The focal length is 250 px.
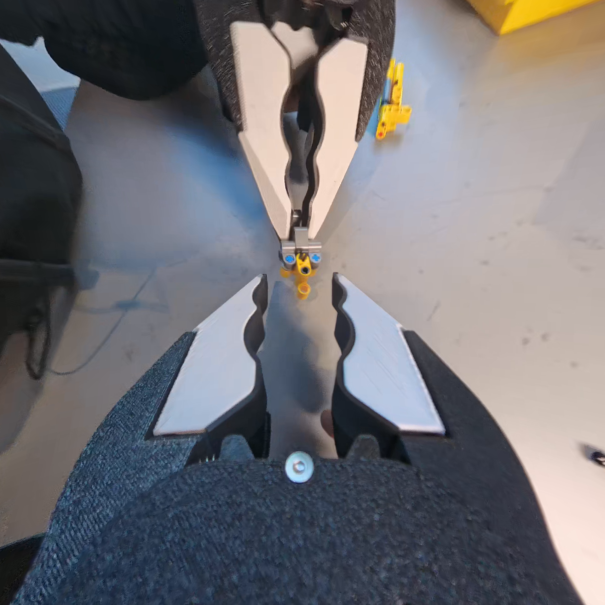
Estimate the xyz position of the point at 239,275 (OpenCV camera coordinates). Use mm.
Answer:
(-46, -19, 184)

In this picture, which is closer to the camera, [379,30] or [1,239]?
[379,30]

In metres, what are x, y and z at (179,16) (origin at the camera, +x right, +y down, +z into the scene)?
(-0.107, -0.249, 0.221)

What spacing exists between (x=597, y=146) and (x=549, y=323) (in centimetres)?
15.1

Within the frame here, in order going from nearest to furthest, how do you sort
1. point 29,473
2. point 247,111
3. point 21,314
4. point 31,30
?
point 247,111, point 29,473, point 21,314, point 31,30

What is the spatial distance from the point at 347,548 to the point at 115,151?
31.4cm

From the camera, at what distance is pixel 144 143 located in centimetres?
23.0

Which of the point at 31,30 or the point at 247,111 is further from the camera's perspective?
the point at 31,30

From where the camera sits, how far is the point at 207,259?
0.190 meters

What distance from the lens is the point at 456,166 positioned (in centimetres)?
19.6

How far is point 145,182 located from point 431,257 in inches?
9.35

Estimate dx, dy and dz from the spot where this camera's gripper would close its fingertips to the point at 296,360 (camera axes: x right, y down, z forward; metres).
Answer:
(-0.004, 0.052, 0.010)

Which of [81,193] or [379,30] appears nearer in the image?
[379,30]

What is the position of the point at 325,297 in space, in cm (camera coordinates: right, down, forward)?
(1.6, -0.3, 17.4)

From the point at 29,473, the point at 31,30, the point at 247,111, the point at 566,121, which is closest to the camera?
the point at 247,111

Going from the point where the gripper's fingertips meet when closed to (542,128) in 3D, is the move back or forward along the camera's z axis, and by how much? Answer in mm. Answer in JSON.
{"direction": "forward", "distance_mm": 46}

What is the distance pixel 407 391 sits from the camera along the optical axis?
0.072 meters

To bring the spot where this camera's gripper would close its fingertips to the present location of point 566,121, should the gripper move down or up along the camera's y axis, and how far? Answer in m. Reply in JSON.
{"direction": "up", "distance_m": 0.128}

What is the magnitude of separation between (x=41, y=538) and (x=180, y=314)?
14.0cm

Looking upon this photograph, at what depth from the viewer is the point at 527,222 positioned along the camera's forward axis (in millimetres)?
177

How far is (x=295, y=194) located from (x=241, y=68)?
0.294 feet

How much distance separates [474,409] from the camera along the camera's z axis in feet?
0.220

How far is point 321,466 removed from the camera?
0.169 ft

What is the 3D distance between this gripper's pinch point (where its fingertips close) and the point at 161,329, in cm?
10.6

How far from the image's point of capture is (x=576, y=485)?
0.435 feet

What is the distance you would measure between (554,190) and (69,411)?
1.195 feet

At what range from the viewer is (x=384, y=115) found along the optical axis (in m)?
0.196
